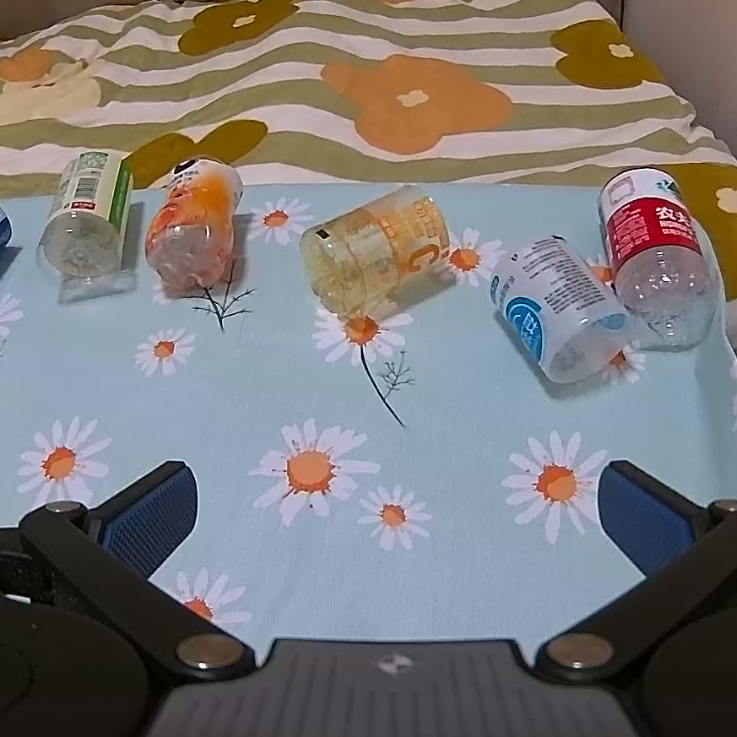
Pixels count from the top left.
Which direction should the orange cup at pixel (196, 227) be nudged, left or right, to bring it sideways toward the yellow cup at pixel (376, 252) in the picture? right
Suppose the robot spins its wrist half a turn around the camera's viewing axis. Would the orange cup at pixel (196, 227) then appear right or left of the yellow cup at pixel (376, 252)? right
